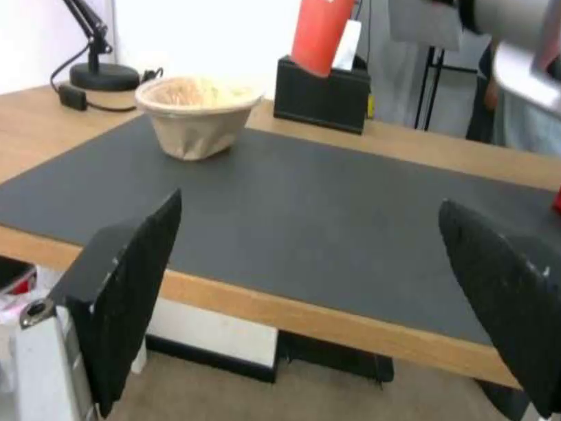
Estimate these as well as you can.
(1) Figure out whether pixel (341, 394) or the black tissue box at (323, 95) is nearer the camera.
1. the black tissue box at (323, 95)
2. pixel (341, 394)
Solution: 1. the black tissue box at (323, 95)
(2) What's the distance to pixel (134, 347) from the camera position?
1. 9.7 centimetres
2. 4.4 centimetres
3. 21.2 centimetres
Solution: 1. 9.7 centimetres
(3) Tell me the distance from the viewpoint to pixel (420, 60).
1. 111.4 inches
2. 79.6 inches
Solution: 1. 111.4 inches
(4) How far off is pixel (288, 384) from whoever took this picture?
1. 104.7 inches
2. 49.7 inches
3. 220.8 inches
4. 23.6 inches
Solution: 2. 49.7 inches
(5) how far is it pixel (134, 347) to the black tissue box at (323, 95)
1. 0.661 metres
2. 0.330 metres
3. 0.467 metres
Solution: 1. 0.661 metres
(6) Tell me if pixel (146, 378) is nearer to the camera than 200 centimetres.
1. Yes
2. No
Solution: 1. Yes
